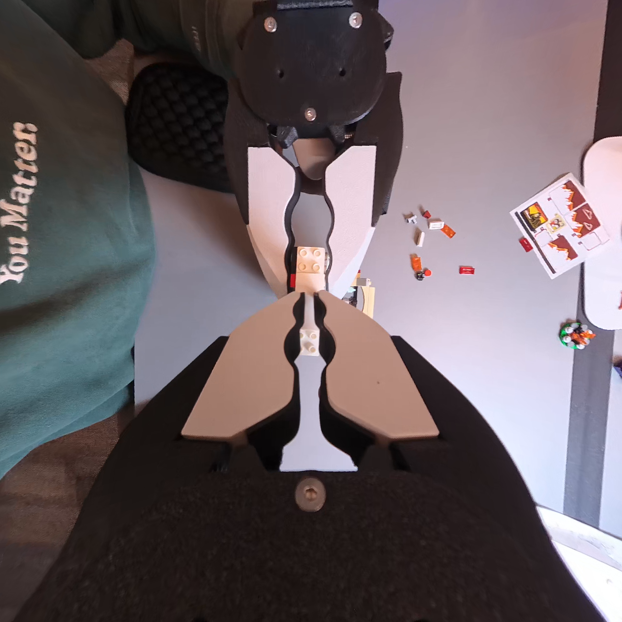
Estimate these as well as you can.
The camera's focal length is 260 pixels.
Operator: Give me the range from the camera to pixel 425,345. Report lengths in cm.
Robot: Approx. 33.2 cm.
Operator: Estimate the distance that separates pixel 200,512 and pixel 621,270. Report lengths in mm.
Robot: Approx. 484 mm.
